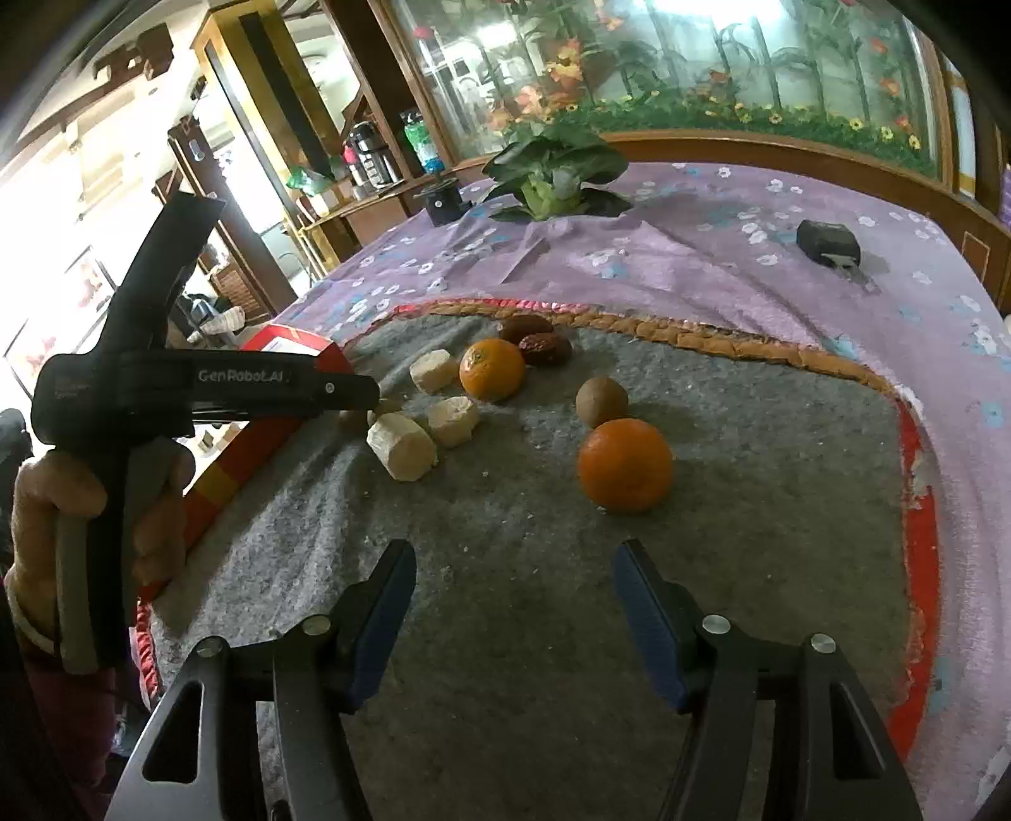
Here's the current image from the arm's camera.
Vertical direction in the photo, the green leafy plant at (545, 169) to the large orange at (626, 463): down.
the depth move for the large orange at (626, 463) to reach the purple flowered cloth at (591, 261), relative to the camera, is farther
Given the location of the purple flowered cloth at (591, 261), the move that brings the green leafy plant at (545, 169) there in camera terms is 27mm right, 138mm down and 47mm back.
